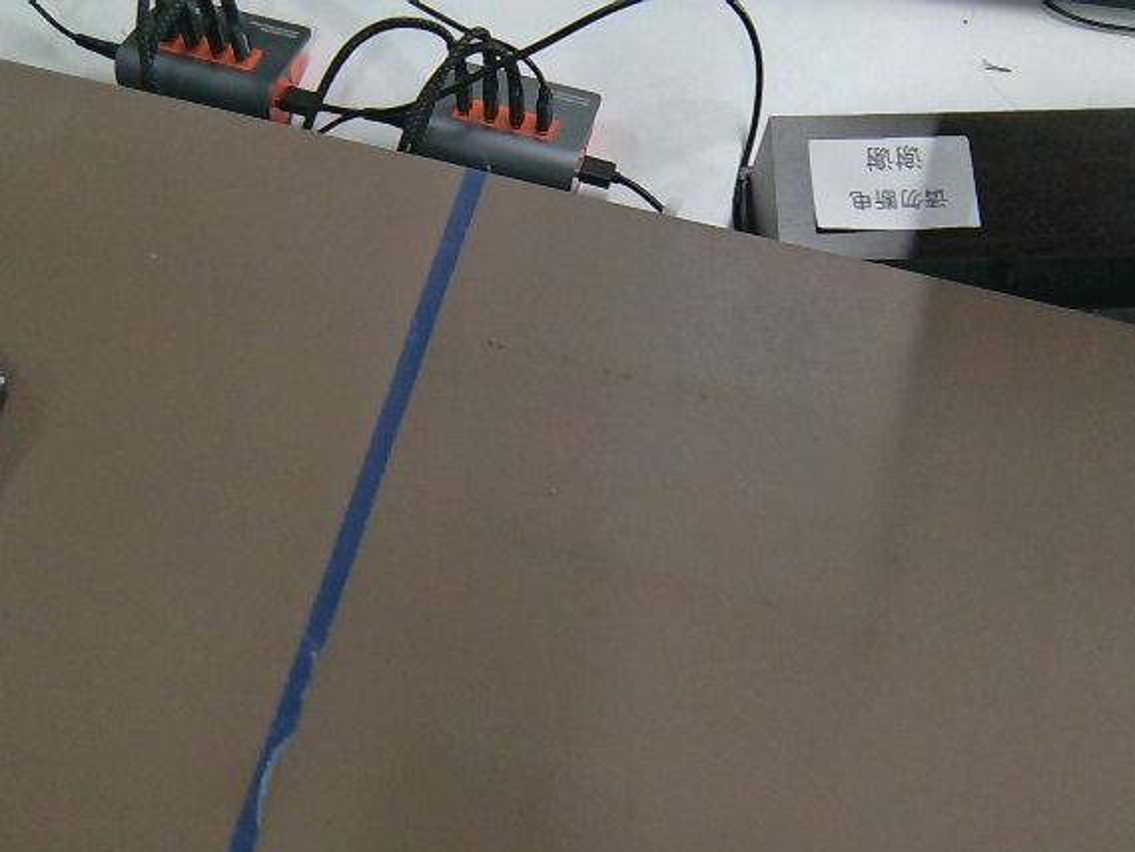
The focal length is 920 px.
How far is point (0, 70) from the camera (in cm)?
43.4
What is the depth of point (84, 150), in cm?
42.5
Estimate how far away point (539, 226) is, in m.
0.416
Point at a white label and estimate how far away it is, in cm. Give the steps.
Position in the image: (900, 180)
Edge pixels: (812, 186), (973, 181)
Size in the image = sqrt((973 - 812)**2 + (186 - 181)**2) = 161 px
True size ~ 7.9 cm
Distance = focal length * true size / size in the image = 920 * 7.9 / 161 = 45.1 cm
